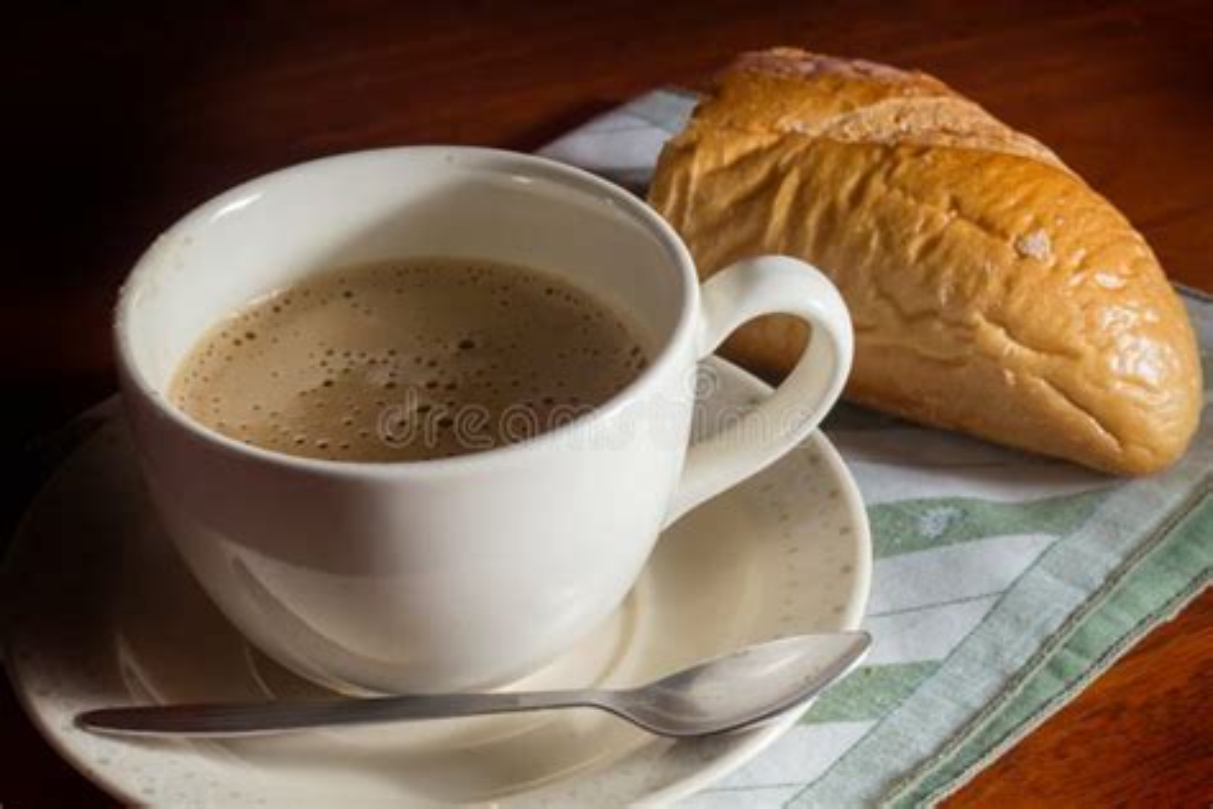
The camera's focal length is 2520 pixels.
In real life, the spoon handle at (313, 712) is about 0.077 m long.
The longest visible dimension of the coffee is 0.077 m.
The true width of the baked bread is 0.059 m.
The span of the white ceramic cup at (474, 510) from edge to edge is 0.081 m.
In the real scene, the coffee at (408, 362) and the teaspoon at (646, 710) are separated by 0.077 m, point to point.
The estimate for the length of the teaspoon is 0.116 m.
